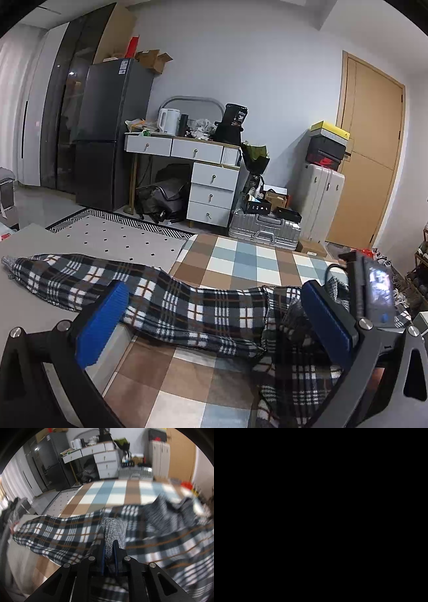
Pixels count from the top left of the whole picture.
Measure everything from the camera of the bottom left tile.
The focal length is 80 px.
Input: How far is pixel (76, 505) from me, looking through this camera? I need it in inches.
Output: 12.8
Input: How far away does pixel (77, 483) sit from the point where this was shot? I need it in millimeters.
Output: 1488
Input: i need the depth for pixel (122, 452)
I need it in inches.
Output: 40.7
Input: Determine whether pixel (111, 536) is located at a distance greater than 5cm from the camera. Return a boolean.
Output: True
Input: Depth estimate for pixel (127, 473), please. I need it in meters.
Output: 0.888
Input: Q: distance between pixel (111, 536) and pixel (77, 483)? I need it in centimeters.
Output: 170.9
